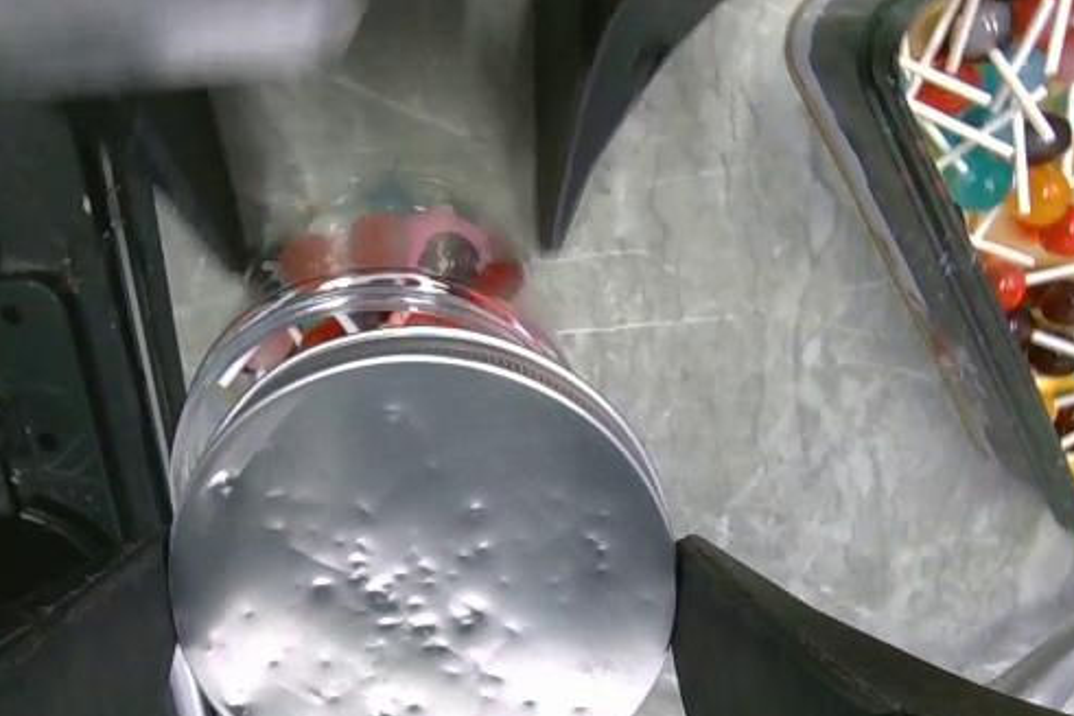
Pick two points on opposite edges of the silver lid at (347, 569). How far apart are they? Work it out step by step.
Actual span ≈ 8.0 cm
Edge pixels: (171, 569), (672, 569)
Span in the image = 672 − 171 = 501 px
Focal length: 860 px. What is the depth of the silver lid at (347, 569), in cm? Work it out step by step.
Distance from the camera = focal length × actual span ÷ span in the image = 860 × 8.0 ÷ 501 = 13.7 cm
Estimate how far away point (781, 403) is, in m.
0.273
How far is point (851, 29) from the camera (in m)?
0.189
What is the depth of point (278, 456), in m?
0.129
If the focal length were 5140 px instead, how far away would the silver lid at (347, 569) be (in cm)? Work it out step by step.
Distance from the camera = focal length × actual span ÷ span in the image = 5140 × 8.0 ÷ 501 = 82.1 cm
